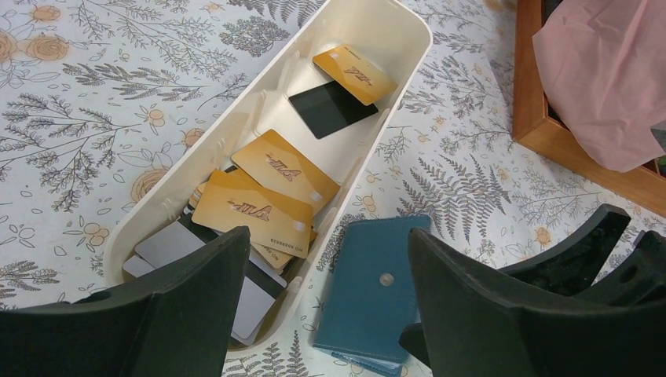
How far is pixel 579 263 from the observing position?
183mm

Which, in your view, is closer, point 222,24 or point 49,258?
point 49,258

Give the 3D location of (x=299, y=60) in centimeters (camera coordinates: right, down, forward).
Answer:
(-3.3, -12.3, 31.4)

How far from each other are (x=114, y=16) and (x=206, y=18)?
0.083 meters

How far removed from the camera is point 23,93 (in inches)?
10.31

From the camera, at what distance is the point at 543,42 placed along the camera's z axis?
0.398 meters

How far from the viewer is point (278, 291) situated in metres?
0.231

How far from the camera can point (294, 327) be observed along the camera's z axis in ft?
0.835

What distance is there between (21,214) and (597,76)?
536 millimetres

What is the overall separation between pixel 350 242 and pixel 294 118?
0.442ft

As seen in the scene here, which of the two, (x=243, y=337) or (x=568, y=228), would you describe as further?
(x=568, y=228)

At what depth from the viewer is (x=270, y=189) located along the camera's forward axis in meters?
0.280

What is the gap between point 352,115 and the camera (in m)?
0.354

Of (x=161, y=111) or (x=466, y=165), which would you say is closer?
(x=161, y=111)

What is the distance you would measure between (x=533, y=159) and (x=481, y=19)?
245 millimetres

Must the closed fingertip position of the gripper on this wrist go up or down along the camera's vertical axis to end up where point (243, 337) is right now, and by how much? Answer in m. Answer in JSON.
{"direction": "down", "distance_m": 0.069}

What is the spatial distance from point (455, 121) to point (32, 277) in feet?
1.353

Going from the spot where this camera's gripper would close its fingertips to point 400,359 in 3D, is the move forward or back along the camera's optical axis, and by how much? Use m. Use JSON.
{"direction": "forward", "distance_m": 0.055}

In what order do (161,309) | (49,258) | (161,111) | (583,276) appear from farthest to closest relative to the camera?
1. (161,111)
2. (49,258)
3. (583,276)
4. (161,309)

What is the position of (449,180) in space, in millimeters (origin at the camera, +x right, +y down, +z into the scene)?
(124, -13, 363)

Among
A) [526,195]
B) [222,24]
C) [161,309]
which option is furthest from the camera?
[526,195]

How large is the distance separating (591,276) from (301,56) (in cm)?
27.5

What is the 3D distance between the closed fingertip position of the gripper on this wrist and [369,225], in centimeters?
13.6

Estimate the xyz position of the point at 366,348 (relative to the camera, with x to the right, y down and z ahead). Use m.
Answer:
(0.021, 0.102, 0.219)

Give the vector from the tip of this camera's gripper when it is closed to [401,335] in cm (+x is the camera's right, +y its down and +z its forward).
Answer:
(4.1, 6.5, 4.7)

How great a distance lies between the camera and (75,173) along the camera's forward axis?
0.250 metres

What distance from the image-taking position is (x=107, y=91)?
0.284 m
